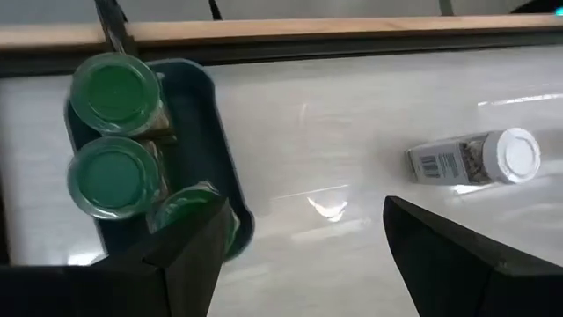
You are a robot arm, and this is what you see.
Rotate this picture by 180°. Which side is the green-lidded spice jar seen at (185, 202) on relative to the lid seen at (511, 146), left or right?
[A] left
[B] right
[B] right
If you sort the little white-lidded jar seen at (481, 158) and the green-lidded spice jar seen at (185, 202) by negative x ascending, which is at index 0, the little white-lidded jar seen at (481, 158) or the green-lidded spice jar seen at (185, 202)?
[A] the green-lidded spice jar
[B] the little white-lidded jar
[B] the little white-lidded jar
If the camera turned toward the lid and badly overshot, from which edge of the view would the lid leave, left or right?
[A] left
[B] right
[A] left
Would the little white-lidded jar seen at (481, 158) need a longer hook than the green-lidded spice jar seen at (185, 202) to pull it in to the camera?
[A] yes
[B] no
[A] yes
